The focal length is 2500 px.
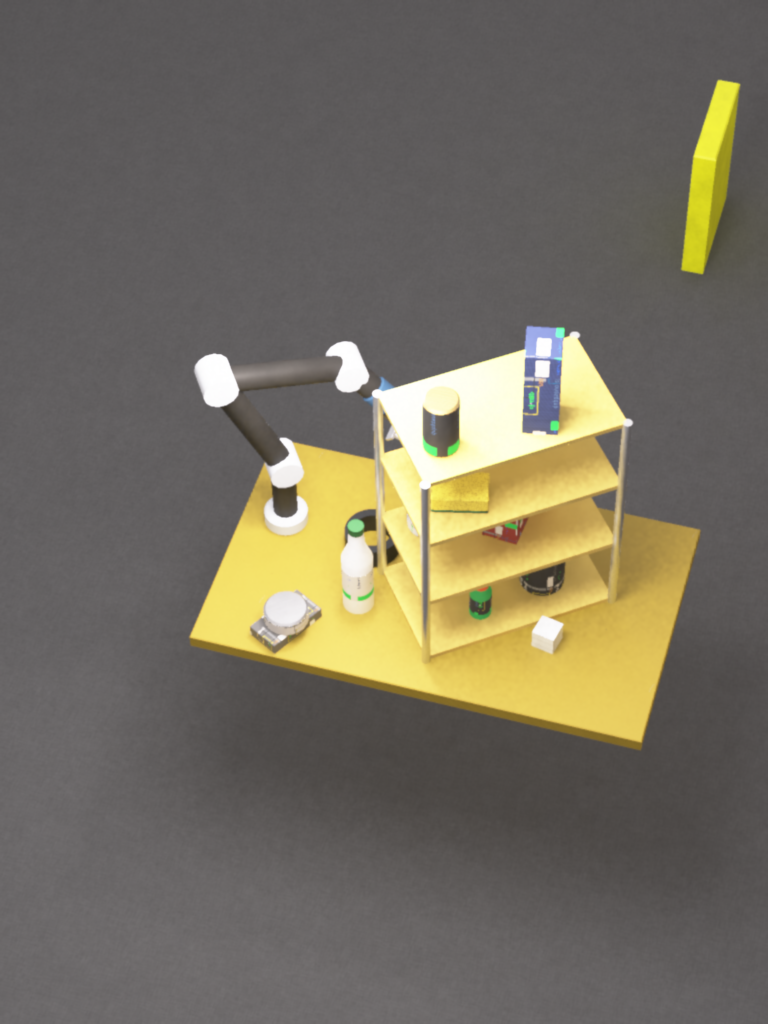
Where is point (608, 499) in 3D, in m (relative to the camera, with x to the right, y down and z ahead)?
(0.522, -0.029, 5.817)

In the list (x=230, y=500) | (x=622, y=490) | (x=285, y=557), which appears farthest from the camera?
(x=230, y=500)

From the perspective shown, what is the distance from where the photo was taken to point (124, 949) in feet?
16.660

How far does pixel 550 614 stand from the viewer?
477.5cm

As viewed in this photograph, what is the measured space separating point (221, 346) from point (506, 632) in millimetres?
1657

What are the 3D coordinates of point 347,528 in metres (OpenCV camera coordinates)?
(-0.071, 0.032, 4.870)

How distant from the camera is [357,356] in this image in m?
4.752

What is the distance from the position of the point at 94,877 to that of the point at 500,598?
1.086 m

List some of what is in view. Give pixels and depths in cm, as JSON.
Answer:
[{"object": "bottle", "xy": [357, 571], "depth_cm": 469.5}, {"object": "can", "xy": [286, 613], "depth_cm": 472.3}]

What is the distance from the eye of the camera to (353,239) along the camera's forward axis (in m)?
6.381

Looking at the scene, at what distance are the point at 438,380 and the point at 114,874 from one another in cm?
138.1

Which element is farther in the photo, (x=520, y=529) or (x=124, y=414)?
(x=124, y=414)

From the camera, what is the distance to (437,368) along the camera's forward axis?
6091 mm

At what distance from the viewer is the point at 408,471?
456.9 cm

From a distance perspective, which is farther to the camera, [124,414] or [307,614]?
[124,414]

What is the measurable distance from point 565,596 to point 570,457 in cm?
34.1

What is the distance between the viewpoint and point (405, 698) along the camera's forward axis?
546.5 centimetres

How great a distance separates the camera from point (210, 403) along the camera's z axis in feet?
15.007
